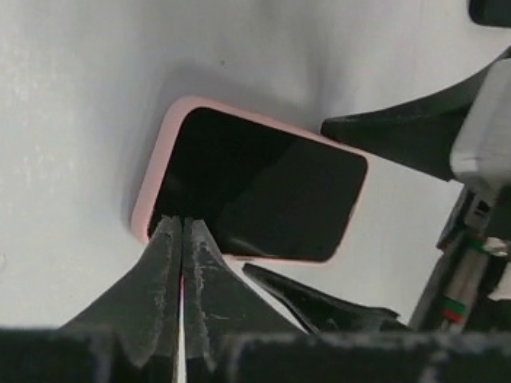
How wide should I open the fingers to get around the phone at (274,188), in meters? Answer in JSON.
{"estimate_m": 0.072}
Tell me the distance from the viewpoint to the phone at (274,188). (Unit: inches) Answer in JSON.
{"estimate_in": 11.7}
